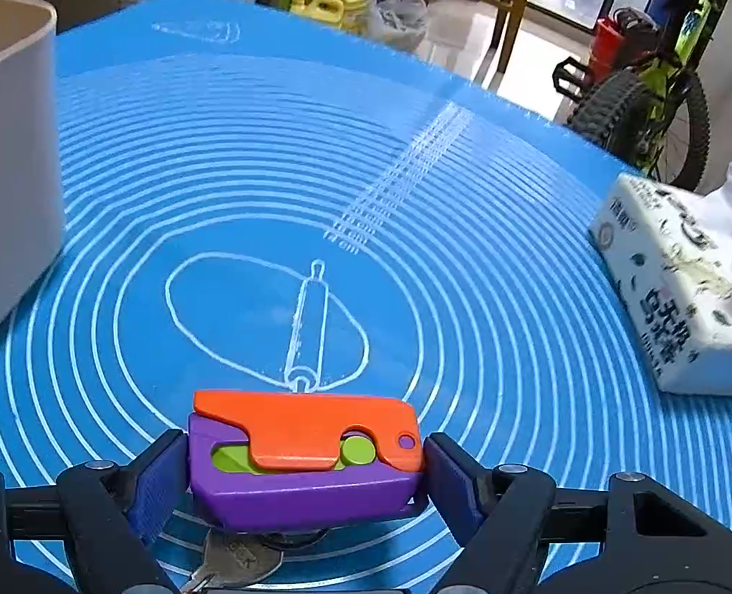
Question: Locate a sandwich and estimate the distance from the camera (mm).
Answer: This photo doesn't show any sandwich.

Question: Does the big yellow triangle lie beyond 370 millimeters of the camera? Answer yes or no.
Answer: The camera can't see the big yellow triangle from here.

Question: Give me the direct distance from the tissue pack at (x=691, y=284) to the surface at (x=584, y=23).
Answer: Around 2940 millimeters, point to point.

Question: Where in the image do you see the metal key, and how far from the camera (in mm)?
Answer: (x=233, y=563), 159 millimeters

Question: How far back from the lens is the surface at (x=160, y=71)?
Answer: About 372 millimeters.

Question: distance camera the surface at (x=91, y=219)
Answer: Approximately 252 millimeters.

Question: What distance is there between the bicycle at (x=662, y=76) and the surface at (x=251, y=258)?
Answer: 809 millimeters or so.

